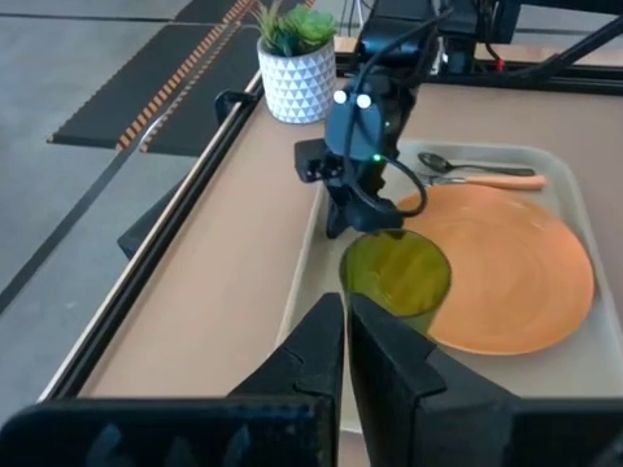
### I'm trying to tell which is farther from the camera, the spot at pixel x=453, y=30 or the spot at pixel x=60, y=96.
spot at pixel x=60, y=96

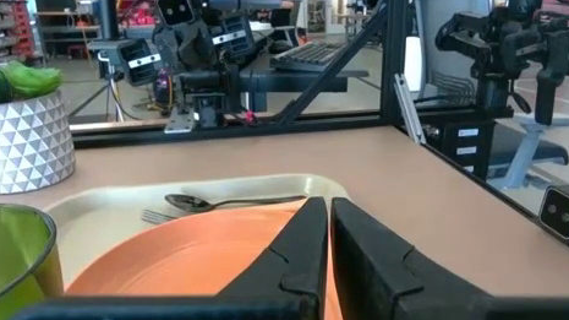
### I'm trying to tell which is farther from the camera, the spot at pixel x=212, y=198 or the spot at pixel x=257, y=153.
spot at pixel x=257, y=153

